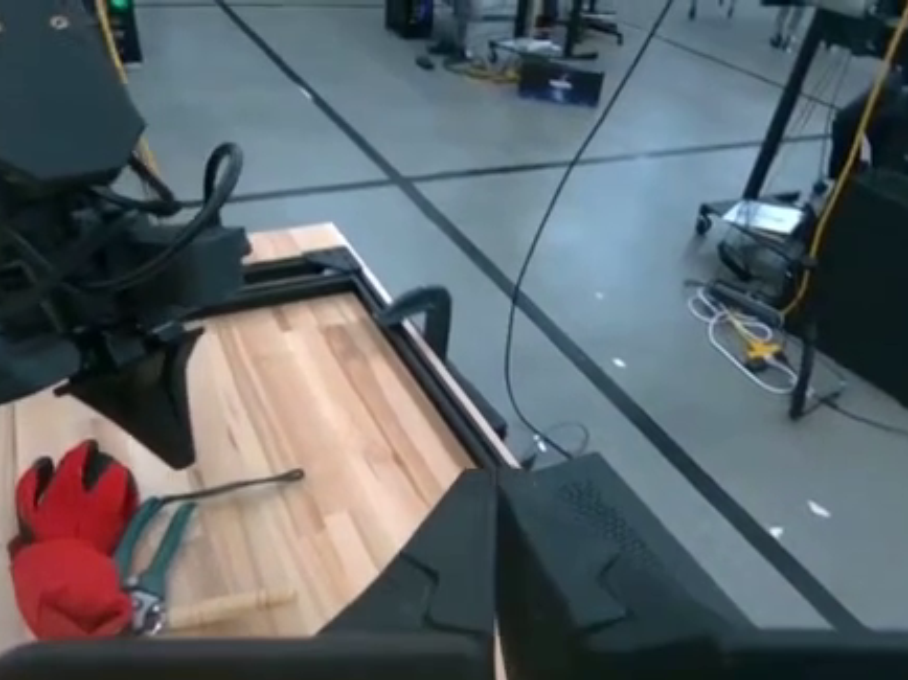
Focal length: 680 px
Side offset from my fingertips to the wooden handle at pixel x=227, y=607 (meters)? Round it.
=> Relative to the jaws, the side-to-side position of the wooden handle at pixel x=227, y=607 is 0.16 m to the left.
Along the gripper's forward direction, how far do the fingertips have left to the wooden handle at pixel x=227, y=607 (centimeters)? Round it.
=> Moving straight along its axis, the tool tip reaches the level of the wooden handle at pixel x=227, y=607 after 31 cm.
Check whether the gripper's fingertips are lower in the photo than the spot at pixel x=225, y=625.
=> No.
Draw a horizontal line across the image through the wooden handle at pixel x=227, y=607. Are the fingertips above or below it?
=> In the image, the fingertips are above the wooden handle at pixel x=227, y=607.
